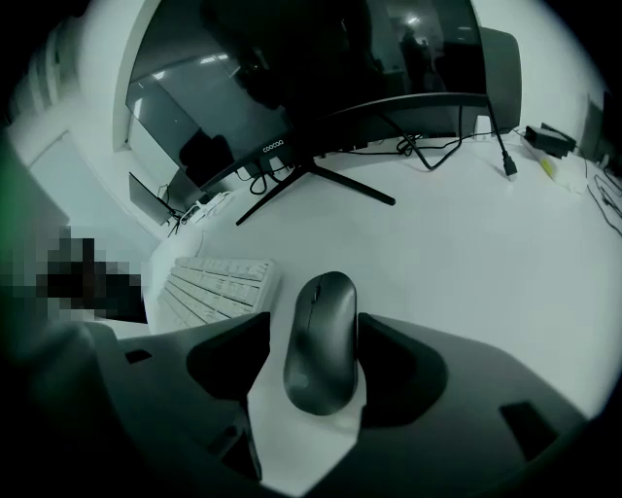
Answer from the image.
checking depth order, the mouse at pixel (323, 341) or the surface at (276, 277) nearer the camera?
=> I'd say the mouse at pixel (323, 341).
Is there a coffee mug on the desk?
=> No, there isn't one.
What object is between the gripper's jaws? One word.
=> Mouse
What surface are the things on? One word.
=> Desk
